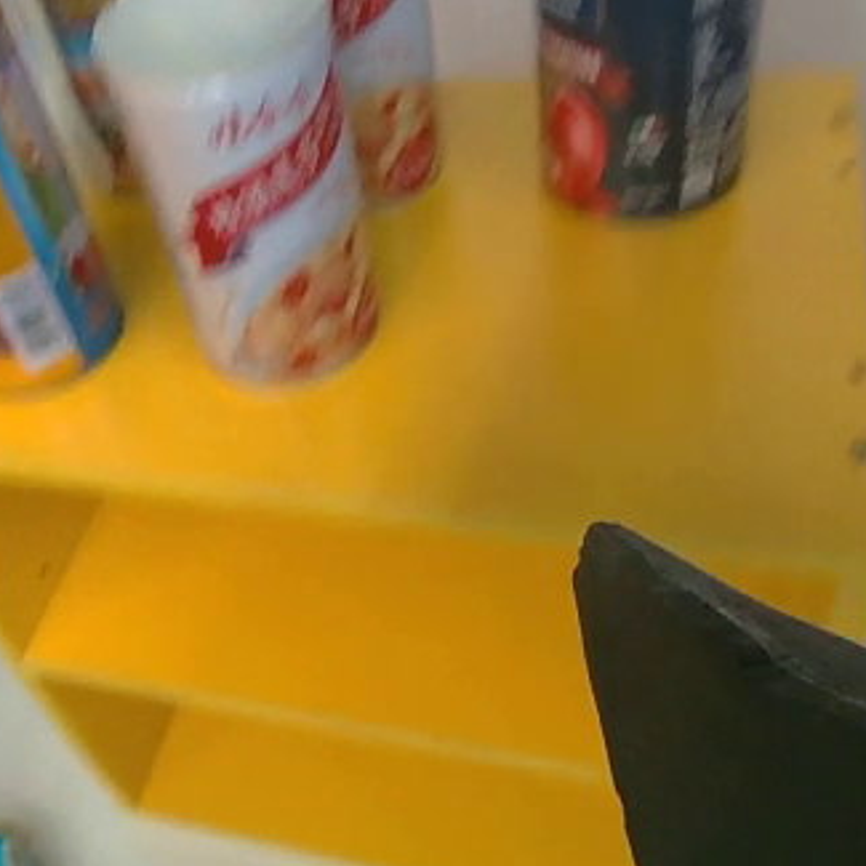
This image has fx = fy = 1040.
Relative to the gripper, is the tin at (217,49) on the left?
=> yep
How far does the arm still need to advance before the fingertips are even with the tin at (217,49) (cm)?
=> 15.8
